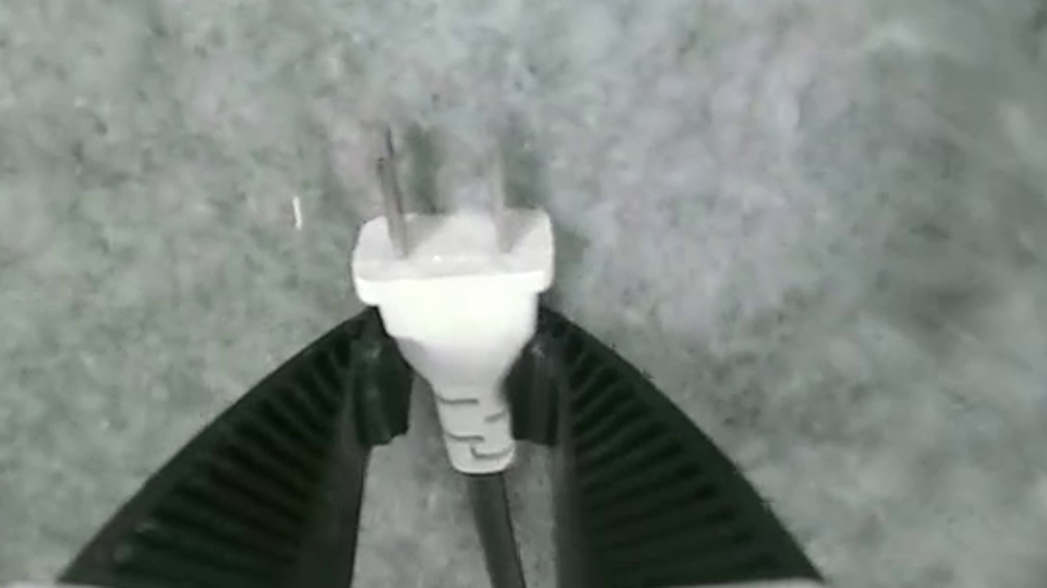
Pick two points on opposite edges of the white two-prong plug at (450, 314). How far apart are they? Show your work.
Real size ≈ 2.2 cm
Edges: (360, 295), (533, 332)
Size in the image = √((533 − 360)² + (332 − 295)²) = 177 px
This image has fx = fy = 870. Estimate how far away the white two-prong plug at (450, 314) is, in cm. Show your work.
Distance from the camera = focal length × real size / size in the image = 870 × 2.2 / 177 = 10.8 cm
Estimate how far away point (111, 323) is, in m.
0.12
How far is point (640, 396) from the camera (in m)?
0.10
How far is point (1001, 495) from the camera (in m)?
0.13
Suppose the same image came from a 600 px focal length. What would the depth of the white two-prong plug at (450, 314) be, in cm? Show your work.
Distance from the camera = focal length × real size / size in the image = 600 × 2.2 / 177 = 7.5 cm
